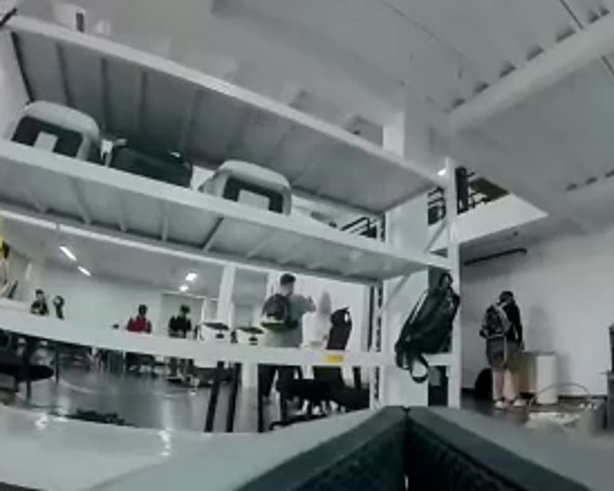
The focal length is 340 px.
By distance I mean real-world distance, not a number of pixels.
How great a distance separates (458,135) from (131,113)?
2.379 meters

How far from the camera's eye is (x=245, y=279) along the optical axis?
8.268 meters

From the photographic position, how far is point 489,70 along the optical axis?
6.788ft

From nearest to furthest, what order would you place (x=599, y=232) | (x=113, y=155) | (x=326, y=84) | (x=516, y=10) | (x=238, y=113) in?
(x=113, y=155), (x=238, y=113), (x=516, y=10), (x=326, y=84), (x=599, y=232)

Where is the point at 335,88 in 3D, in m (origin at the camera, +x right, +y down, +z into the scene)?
(0.158, -1.094, 2.246)

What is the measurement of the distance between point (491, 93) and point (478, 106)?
0.493ft

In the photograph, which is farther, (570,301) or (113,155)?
(570,301)

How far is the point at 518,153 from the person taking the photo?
2.883 meters

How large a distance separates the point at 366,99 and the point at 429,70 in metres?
0.537

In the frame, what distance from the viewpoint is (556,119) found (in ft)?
7.554

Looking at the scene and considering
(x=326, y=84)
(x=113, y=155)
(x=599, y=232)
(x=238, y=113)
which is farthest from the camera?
(x=599, y=232)

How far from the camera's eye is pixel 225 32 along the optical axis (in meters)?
1.954

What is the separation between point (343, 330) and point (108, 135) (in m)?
2.488

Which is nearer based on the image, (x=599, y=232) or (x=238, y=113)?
(x=238, y=113)

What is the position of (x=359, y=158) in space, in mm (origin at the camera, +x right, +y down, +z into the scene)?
(232, -406, 1525)

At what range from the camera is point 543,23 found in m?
1.565

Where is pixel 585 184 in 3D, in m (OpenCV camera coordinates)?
(3.272, -0.755, 3.090)

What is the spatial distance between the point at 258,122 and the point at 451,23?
1.488 m

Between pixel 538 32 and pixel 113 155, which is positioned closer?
pixel 113 155

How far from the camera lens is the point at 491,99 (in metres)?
2.160

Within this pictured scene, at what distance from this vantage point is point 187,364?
615.7 cm

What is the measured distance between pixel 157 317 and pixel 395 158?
7.501 meters

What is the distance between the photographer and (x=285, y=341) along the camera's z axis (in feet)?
14.287
